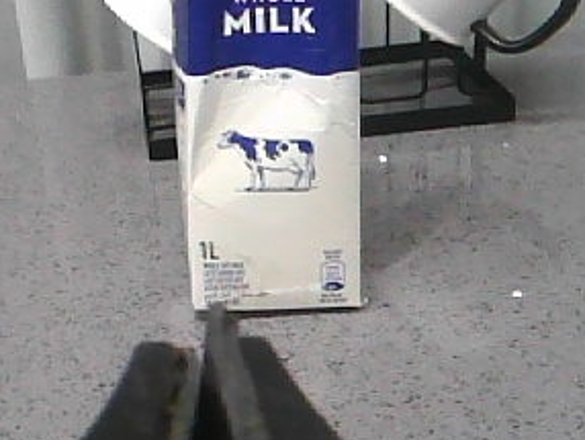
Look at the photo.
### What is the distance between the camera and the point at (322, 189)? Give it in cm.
Maybe 41.7 centimeters.

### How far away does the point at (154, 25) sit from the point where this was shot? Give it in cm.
Depth: 54.2 centimeters.

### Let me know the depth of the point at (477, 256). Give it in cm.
Its depth is about 48.5 centimeters.

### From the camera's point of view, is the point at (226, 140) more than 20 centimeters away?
Yep

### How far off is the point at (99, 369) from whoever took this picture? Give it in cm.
Somewhere near 41.7 centimeters.

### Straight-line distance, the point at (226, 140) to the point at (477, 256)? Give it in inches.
Around 5.8 inches, point to point.

